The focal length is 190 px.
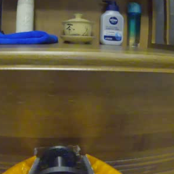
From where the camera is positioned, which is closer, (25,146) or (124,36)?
(25,146)

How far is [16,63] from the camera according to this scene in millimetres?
139

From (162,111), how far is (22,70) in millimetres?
125

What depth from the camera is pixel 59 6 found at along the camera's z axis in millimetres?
461

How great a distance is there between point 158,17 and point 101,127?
0.435 m

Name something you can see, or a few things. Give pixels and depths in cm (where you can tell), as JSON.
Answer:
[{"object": "drawer", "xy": [53, 105], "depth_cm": 14.3}, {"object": "dark knob", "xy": [59, 171]}]

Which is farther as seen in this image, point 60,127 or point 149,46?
point 149,46

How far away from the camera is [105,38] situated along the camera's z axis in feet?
1.534

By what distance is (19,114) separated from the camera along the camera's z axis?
14.0 centimetres

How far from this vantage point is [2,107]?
0.136 m

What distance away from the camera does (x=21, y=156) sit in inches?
5.88

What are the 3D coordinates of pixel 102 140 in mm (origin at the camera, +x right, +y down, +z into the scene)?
(14, 53, 158)

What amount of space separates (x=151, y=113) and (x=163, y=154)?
61mm

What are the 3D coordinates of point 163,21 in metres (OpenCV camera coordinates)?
(0.203, -0.192, 0.436)

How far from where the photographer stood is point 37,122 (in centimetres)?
14.4

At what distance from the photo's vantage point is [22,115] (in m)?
0.141

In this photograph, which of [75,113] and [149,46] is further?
[149,46]

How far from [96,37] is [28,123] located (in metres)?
0.403
